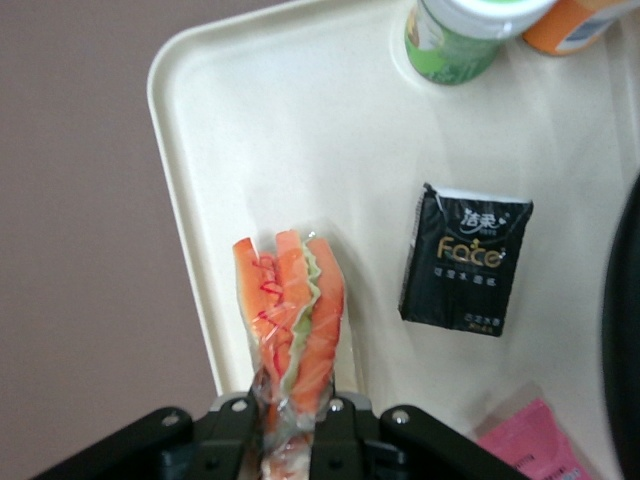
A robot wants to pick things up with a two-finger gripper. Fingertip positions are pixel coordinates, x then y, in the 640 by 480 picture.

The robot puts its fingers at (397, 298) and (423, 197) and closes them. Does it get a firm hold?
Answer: No

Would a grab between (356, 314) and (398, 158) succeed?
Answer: No

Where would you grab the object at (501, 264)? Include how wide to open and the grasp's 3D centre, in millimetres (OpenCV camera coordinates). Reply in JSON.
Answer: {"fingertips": [[387, 244], [522, 268]], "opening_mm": 73, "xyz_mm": [71, 9, 209]}

